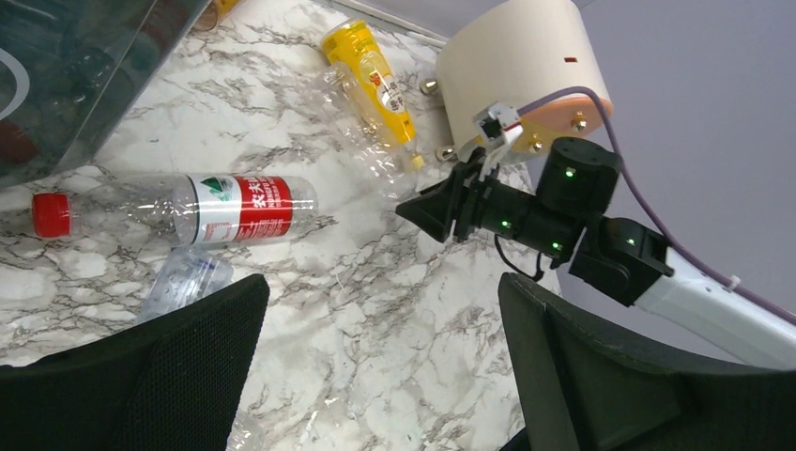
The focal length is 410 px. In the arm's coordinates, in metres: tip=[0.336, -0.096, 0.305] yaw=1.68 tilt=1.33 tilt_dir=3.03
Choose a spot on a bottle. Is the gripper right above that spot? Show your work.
Bottle: at (177, 209)
Spot straight below the gripper: (162, 342)
Offset right in the image ~ -0.021 m, after correcting for the viewing angle (in raw pixels, the point is right of the landing spot)
Offset up in the image ~ 0.101 m
Image right, in the arm's axes = (cos(yaw), sin(yaw)) = (cos(1.68), sin(1.68)) = (-0.109, 0.994)
Image up, in the arm's axes = (-sin(yaw), cos(yaw)) = (-0.994, -0.109)
Move = offset right * image right + offset up * image up = -0.021 * (-0.109, 0.994) + 0.101 * (-0.994, -0.109) = (-0.098, -0.032) m
Target = tip + move = (0.336, -0.096) + (-0.098, -0.032) = (0.238, -0.128) m
Distance to move = sqrt((-0.098)**2 + (-0.032)**2) = 0.103 m
Lined up (within 0.02 m)? 0.103 >= 0.02, so no
